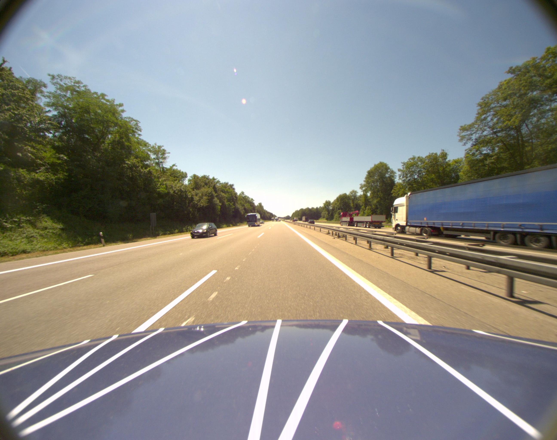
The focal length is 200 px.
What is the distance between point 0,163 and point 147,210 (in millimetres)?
12274

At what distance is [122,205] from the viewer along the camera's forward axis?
22.2 metres

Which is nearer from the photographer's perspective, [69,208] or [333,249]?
[333,249]

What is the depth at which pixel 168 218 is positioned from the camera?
3169cm

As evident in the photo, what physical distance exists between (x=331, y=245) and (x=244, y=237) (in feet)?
30.2

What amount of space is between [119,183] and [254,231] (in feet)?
54.5

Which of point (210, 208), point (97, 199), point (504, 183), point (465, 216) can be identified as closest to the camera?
point (504, 183)

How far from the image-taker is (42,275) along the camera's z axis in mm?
6788

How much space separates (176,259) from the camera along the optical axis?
882 centimetres

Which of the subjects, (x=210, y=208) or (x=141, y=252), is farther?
(x=210, y=208)

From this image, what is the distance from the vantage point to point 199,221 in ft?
134

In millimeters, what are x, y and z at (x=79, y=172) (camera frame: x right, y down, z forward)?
(-18837, -4693, 18439)

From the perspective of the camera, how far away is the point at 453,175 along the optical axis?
197 feet

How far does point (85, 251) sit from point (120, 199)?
37.8ft

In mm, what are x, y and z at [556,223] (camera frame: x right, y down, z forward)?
(12299, 63, 8699)

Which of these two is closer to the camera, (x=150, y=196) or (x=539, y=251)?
(x=539, y=251)

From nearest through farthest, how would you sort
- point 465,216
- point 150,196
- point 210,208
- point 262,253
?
point 262,253
point 465,216
point 150,196
point 210,208

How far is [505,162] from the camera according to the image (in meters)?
41.3

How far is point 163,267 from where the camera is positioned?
7.38 meters

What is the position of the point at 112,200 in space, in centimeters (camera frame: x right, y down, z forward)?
(-1781, -228, 2080)

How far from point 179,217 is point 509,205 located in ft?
124

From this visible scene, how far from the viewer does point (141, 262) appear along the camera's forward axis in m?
8.40

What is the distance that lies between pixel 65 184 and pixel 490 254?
95.8ft
